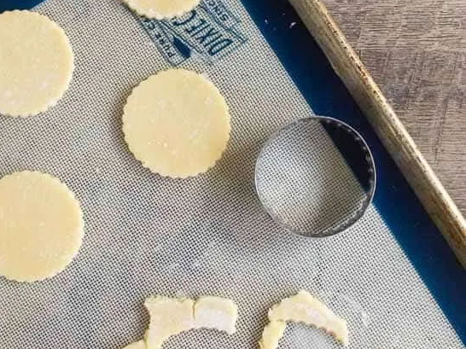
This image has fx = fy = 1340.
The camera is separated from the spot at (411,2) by 91.3cm.
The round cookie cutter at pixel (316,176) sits 87.0cm from the camera.
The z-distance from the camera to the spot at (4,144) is 88.8cm.
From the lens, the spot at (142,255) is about 87.4cm away.
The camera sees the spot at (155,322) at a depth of 86.3cm.
